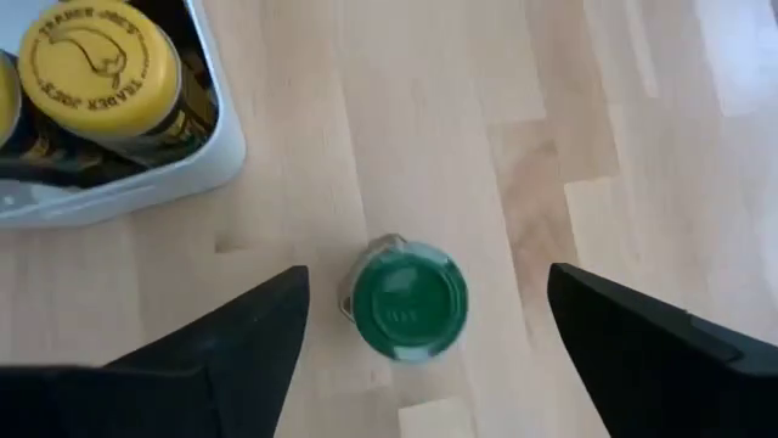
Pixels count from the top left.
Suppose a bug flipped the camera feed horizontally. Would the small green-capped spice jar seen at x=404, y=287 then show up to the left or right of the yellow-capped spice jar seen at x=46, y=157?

left

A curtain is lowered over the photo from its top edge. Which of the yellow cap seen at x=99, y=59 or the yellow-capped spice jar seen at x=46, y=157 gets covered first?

the yellow cap

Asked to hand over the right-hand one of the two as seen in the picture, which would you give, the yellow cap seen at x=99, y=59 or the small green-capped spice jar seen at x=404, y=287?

the small green-capped spice jar

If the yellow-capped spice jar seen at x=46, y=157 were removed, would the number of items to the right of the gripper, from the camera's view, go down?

no

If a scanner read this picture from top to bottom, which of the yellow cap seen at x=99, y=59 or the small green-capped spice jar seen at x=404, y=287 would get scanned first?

the yellow cap

